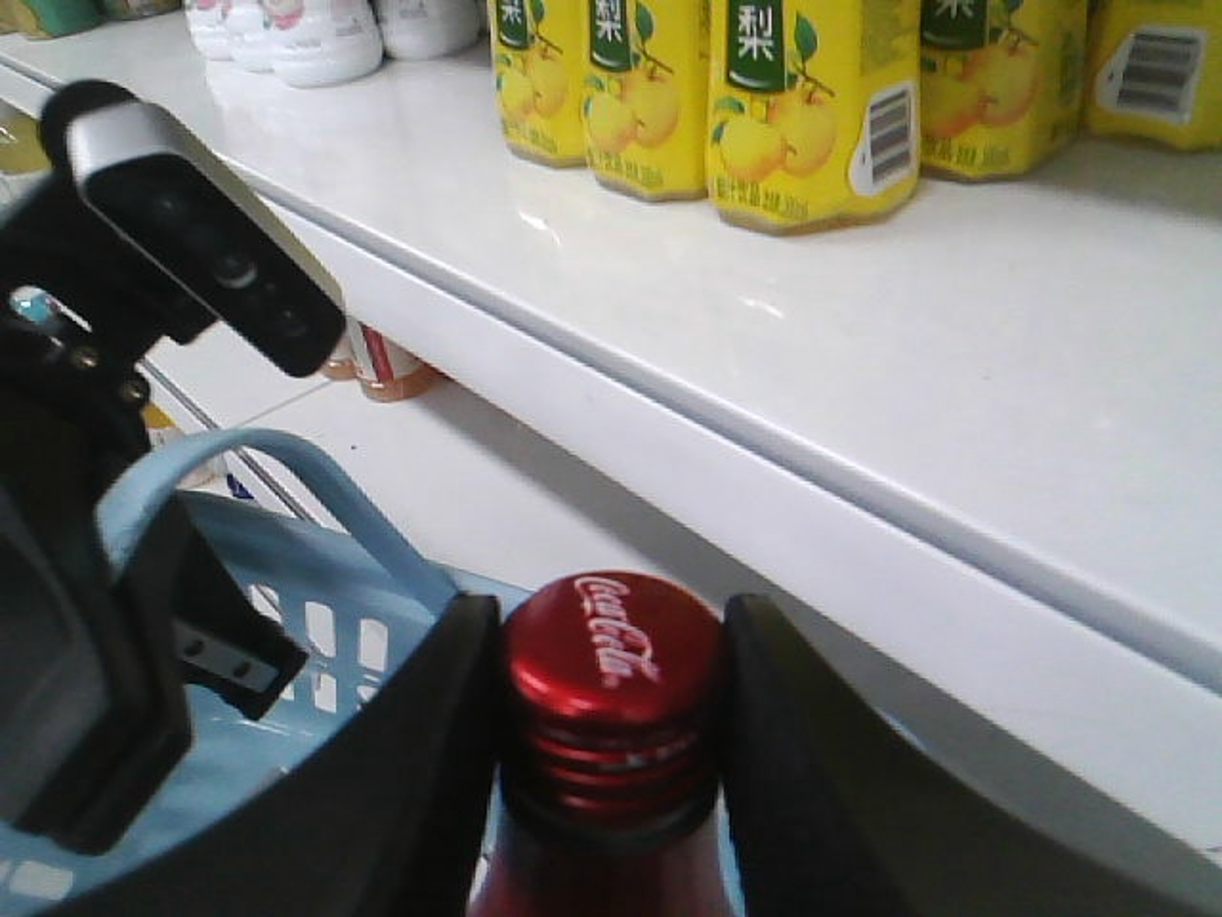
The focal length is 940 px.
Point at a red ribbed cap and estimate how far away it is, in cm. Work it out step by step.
Pixel: (617, 658)
Opposite edges: (607, 573), (631, 822)
Span in pixels = sqrt((631 - 607)**2 + (822 - 573)**2) = 250 px
True span ~ 2.9 cm
Distance = focal length * true span / span in pixels = 940 * 2.9 / 250 = 10.9 cm
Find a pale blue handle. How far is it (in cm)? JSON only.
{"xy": [146, 486], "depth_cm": 17.3}
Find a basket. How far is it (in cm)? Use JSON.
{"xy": [358, 597], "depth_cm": 24.8}
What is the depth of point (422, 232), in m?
0.358
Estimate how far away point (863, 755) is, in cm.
8.0
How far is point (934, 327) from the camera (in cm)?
25.9
